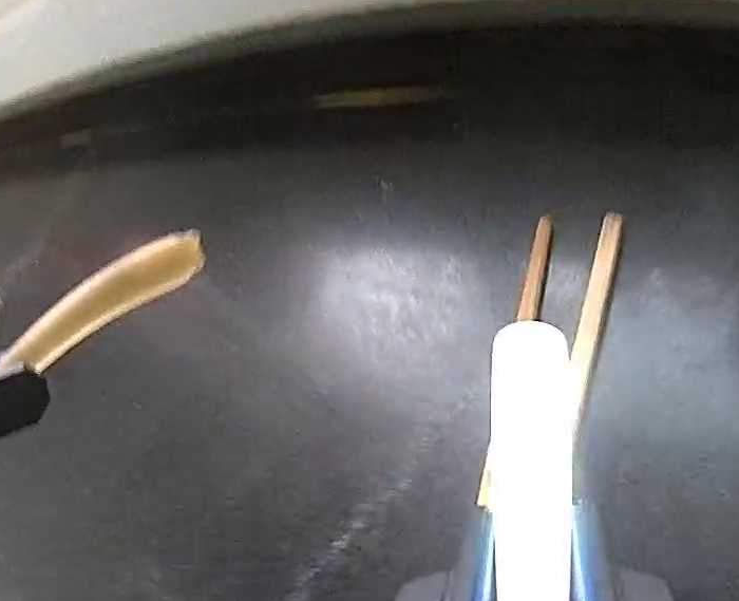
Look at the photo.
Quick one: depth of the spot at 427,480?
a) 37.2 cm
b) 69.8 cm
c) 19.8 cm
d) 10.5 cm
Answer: c) 19.8 cm
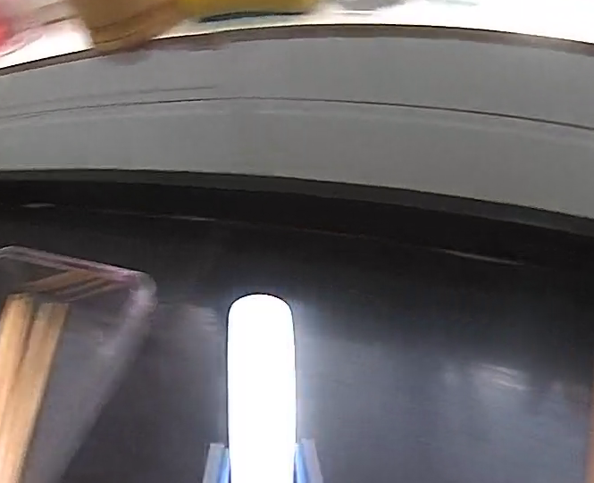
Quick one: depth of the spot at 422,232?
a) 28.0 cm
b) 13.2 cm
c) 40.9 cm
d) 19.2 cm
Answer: c) 40.9 cm
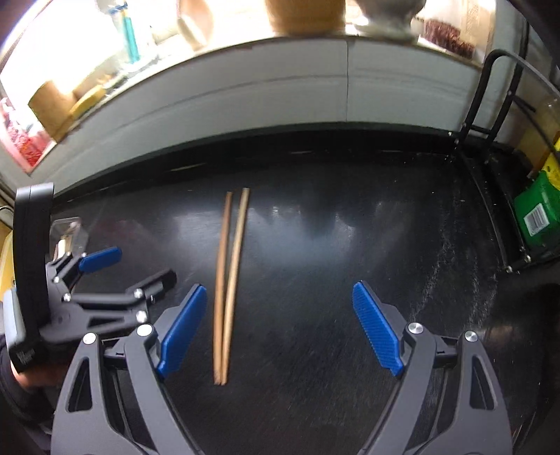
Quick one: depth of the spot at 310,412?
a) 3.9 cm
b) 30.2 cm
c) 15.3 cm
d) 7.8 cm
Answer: c) 15.3 cm
